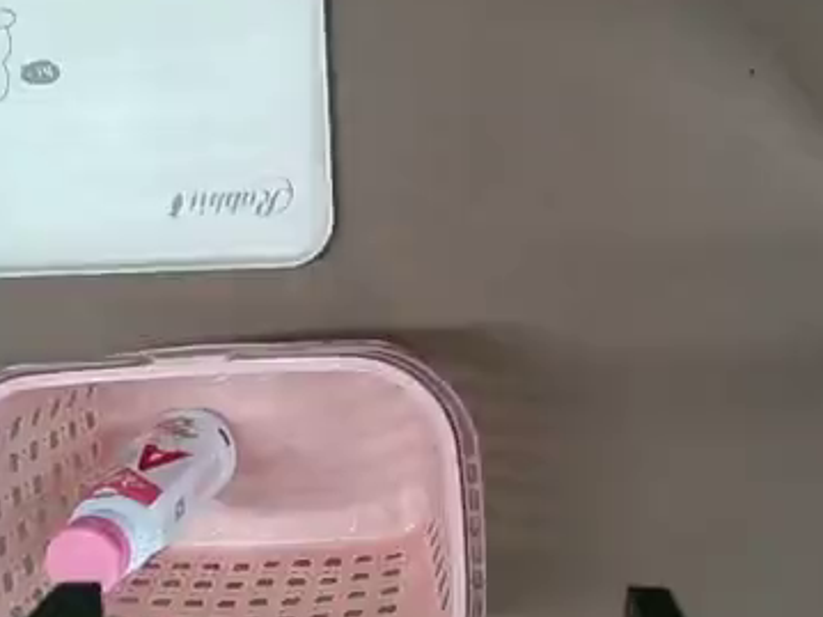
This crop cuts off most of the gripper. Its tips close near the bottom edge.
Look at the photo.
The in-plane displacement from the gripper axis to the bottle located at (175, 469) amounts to 145 millimetres left and 94 millimetres down.
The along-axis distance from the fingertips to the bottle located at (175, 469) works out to 374 millimetres.
